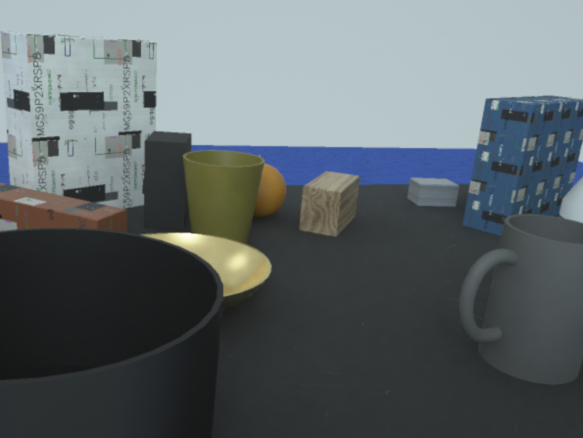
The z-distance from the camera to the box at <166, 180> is 25in.
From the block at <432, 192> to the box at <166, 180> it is 15in.
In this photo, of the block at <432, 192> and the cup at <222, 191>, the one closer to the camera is the cup.
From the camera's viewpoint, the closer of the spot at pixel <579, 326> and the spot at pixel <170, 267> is the spot at pixel <170, 267>.
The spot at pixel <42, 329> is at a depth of 14in.
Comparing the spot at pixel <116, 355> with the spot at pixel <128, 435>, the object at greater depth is the spot at pixel <116, 355>.
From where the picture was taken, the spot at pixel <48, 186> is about 25in away.
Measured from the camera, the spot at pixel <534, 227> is 18in away.
